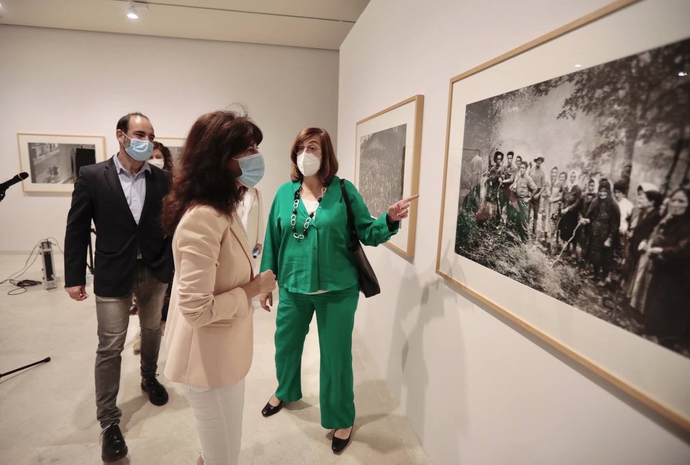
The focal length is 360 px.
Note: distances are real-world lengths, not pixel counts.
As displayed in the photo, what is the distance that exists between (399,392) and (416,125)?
182 centimetres

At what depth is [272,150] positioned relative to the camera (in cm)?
625

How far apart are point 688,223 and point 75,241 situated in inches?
102

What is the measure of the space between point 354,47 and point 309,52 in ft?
9.06

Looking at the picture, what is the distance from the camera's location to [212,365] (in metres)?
1.31

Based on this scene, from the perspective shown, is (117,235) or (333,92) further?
(333,92)

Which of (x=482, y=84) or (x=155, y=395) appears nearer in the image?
(x=482, y=84)

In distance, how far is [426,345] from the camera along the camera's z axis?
212cm

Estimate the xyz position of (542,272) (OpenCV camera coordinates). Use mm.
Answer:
(665, 133, 1210)

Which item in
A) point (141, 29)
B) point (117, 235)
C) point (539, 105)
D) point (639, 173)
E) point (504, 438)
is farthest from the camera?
point (141, 29)

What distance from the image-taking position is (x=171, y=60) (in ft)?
19.0

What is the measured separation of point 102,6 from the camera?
4.71 metres

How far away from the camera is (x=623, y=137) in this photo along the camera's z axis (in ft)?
3.05

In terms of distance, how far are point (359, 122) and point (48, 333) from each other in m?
3.64

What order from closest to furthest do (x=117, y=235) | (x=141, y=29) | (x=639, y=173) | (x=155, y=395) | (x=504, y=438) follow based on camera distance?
(x=639, y=173), (x=504, y=438), (x=117, y=235), (x=155, y=395), (x=141, y=29)

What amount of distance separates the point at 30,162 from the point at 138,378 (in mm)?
5146

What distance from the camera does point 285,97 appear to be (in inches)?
243

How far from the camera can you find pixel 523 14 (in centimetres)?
130

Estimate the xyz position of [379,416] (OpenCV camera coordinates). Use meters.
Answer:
(0.23, 1.25, 2.45)

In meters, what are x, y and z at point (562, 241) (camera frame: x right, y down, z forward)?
(0.68, 0.03, 1.12)

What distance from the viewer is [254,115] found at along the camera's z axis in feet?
20.0

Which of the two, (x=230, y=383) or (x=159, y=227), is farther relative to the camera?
(x=159, y=227)

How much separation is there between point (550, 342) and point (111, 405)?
2.33 meters
